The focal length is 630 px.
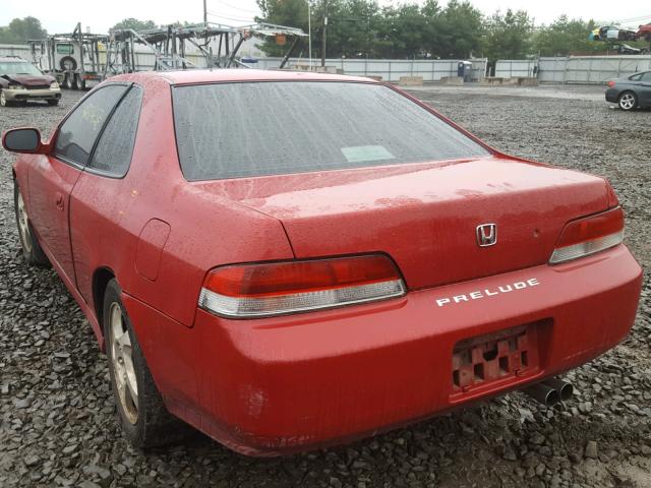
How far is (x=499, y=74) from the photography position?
57.1m

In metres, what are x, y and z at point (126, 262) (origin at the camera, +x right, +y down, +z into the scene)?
(-0.70, 0.07, 2.22)

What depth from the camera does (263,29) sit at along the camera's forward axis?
24.6 meters

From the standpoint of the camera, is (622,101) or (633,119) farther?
(622,101)

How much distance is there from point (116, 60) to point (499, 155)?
2874cm

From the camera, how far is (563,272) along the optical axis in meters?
2.18

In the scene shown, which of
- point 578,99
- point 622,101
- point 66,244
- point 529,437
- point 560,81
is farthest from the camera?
point 560,81

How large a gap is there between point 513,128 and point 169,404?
14.8 metres

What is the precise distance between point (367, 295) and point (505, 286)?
50 cm

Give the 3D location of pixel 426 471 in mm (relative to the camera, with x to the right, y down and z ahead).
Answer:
(378, 848, 2344)

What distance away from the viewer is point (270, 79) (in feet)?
9.57

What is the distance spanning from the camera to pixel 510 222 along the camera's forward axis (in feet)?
6.77

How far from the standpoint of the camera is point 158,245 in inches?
80.4

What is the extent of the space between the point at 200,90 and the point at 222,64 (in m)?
22.7

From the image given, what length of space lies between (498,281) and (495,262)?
0.06 m

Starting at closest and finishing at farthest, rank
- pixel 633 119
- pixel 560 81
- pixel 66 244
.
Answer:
1. pixel 66 244
2. pixel 633 119
3. pixel 560 81

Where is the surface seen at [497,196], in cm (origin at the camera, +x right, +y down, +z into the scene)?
(57, -16, 208)

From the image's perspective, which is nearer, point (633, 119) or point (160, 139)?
point (160, 139)

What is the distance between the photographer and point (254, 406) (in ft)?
5.66

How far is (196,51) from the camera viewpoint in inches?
1101

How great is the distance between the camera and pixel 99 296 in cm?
269

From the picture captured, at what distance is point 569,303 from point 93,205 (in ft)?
6.25

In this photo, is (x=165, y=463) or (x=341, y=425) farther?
(x=165, y=463)
